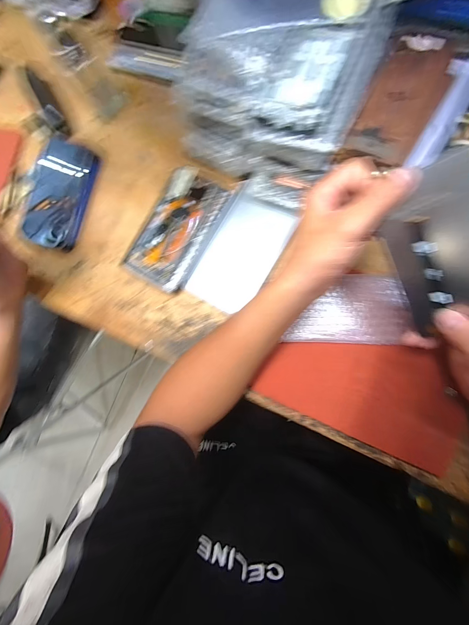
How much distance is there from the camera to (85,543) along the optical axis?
0.185m

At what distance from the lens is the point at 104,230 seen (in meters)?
0.412

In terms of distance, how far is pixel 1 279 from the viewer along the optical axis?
0.345 m

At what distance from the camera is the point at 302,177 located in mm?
323

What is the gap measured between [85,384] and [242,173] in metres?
1.038

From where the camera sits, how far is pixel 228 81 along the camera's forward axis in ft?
0.860

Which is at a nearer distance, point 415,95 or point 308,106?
point 308,106

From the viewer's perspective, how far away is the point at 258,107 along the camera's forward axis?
26.4 cm

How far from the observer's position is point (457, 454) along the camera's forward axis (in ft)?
1.017

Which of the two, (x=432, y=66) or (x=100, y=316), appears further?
(x=100, y=316)

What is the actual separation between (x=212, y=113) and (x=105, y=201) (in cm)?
22.9

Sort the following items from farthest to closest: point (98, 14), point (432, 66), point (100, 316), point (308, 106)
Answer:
point (98, 14), point (100, 316), point (432, 66), point (308, 106)

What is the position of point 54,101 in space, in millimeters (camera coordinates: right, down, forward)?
(-305, -358, 441)

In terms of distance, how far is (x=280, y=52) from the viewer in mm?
248

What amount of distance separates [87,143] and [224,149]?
25.4 cm

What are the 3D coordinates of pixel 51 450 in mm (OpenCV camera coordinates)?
(-706, 534, 1002)

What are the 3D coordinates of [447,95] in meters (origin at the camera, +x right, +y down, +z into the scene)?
(0.227, -0.231, 0.277)

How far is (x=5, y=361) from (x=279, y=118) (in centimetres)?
50.7

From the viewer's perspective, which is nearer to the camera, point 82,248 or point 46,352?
point 82,248

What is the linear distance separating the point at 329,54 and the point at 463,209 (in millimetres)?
235

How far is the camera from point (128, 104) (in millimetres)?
422

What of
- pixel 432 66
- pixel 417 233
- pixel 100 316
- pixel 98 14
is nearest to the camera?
pixel 417 233

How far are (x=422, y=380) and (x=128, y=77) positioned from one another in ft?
2.018
